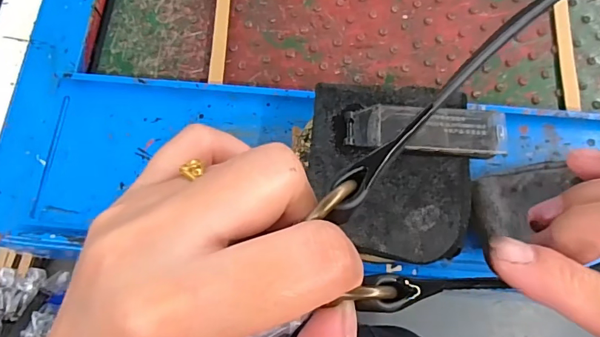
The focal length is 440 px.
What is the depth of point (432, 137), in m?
0.413
